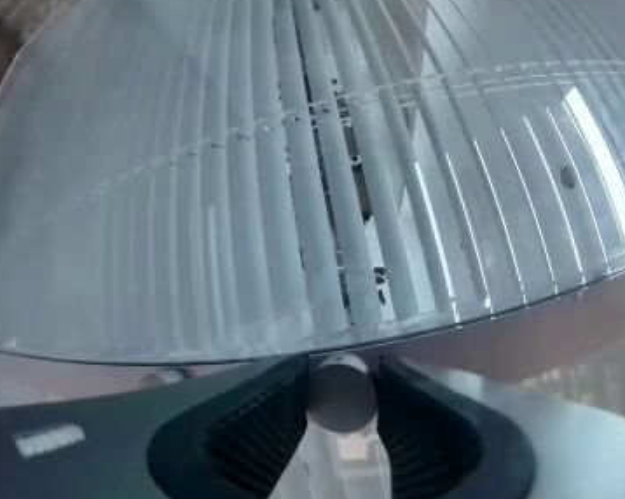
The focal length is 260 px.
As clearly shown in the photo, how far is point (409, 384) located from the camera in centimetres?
7.6

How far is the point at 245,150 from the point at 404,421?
0.171 m

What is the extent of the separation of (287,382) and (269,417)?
0.046 feet

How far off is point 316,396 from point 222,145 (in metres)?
0.165

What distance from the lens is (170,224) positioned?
0.177 metres

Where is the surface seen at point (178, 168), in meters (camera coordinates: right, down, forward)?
(-0.101, -0.059, 0.185)

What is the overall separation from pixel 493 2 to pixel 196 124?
287 mm

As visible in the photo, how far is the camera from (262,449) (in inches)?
2.89

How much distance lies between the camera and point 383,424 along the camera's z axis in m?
0.098

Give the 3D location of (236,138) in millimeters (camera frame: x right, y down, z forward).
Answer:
(-54, -76, 174)

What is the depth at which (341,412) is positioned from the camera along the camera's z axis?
4.26 inches

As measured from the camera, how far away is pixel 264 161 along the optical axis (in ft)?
0.537

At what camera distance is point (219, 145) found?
177 millimetres

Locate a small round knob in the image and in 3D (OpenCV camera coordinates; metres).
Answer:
(343,395), at (0.012, 0.065, 0.110)

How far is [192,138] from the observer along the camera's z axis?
0.615 feet
